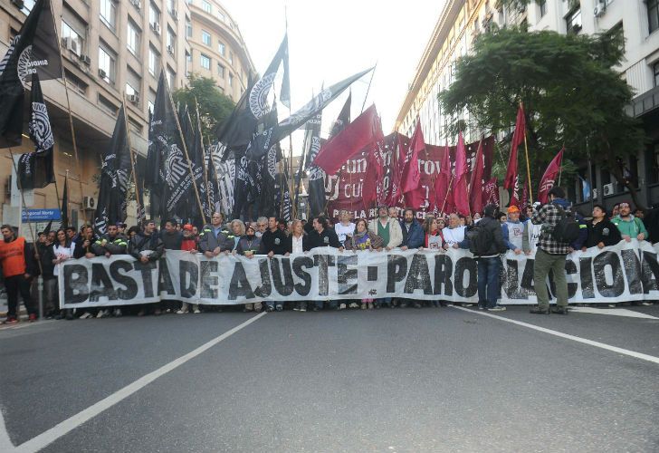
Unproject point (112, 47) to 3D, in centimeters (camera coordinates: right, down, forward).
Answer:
(-1204, -993, 2878)

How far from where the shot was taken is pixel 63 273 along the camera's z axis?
9.93 m

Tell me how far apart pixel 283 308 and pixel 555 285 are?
4.98 meters

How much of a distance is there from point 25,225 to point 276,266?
1388cm

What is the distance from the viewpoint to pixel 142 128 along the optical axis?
108 ft

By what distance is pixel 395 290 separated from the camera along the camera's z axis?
10.0 meters

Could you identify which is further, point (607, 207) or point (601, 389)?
point (607, 207)

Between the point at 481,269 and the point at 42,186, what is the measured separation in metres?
8.61

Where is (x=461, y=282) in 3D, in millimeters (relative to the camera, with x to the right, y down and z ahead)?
(2513, 1062, 9891)

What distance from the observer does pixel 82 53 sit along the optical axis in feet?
83.5

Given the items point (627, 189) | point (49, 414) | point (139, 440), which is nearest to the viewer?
point (139, 440)

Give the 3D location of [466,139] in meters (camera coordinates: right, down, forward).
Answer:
(11.24, -7.16, 42.47)

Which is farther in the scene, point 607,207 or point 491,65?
point 607,207

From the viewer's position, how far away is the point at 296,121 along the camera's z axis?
40.1ft

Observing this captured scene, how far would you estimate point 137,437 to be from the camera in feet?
8.96

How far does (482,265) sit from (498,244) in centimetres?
48

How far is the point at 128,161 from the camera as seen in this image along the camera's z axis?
13.0 metres

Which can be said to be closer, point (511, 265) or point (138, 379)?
point (138, 379)

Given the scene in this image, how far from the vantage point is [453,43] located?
5078 centimetres

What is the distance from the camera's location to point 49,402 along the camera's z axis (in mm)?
3480

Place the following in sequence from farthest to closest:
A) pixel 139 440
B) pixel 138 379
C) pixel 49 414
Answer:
pixel 138 379
pixel 49 414
pixel 139 440

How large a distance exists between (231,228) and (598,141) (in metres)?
15.6

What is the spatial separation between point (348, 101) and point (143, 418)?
1199 centimetres
